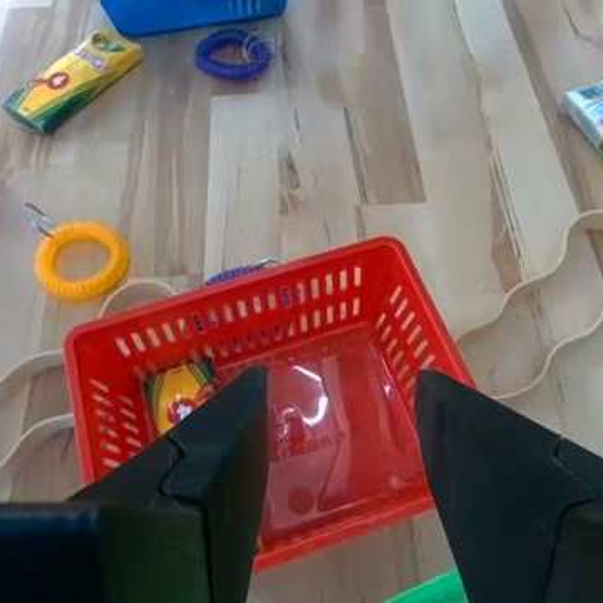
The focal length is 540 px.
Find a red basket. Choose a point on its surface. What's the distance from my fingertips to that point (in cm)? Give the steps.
Where the fingertips would meet: pixel (342, 400), depth ≈ 11.0 cm
Red basket: pixel (330, 317), depth ≈ 27.4 cm
Ahead = object depth − fingertip depth = 27.4 − 11.0 = 16.4 cm
Right of the fingertips ≈ 1.0 cm
Down from the fingertips ≈ -1.3 cm
Straight-line distance = √(ahead² + right² + down²) = √(16.4² + 1.0² + (-1.3)²) = 16.5 cm
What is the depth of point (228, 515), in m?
0.071
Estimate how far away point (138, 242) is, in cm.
31.9
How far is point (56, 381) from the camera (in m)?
0.279
